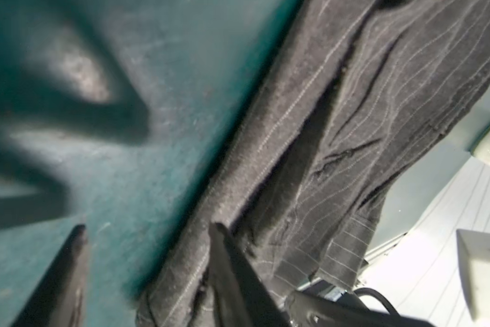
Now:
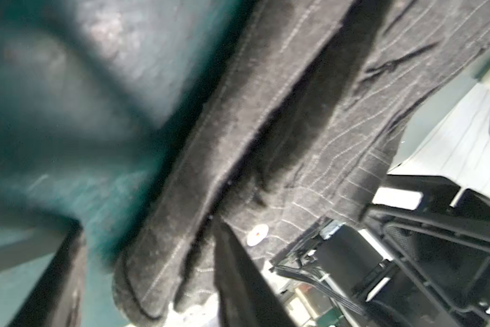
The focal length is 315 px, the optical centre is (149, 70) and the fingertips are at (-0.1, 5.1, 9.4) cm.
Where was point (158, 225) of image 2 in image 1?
[176, 265]
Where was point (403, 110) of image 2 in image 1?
[376, 184]
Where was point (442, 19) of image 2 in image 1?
[379, 123]
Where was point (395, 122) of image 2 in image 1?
[372, 194]
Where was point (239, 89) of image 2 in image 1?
[232, 172]
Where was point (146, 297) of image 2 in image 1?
[164, 323]
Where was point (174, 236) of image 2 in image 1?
[187, 274]
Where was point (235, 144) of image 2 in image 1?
[231, 208]
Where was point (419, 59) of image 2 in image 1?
[370, 149]
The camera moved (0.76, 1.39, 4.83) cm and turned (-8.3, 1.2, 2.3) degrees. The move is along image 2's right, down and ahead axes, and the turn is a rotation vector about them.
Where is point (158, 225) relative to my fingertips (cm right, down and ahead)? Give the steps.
In image 1: (176, 265)
Lens distortion: small, but non-square pixels can throw off triangulation
Depth ≈ 9.5 cm
Right of the camera ≈ 0.3 cm
Down from the camera ≈ 4.4 cm
Offset = (right, down, depth) - fingertips = (0.3, 4.4, 9.5) - (-0.1, 5.1, 9.4) = (0.4, -0.7, 0.1) cm
Is that point where the fingertips would close? yes
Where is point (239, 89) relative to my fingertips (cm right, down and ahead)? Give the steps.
In image 1: (232, 172)
Lens distortion: small, but non-square pixels can throw off triangulation
Depth ≈ 7.7 cm
Right of the camera = (x - centre x) * depth / focal length = (239 - 149) * 7.7 / 315 = 2.2 cm
Down from the camera = (y - centre y) * depth / focal length = (89 - 70) * 7.7 / 315 = 0.5 cm
Offset = (right, down, depth) - fingertips = (2.2, 0.5, 7.7) - (-0.1, 5.1, 9.4) = (2.3, -4.6, -1.7) cm
Is that point where the fingertips would close? no
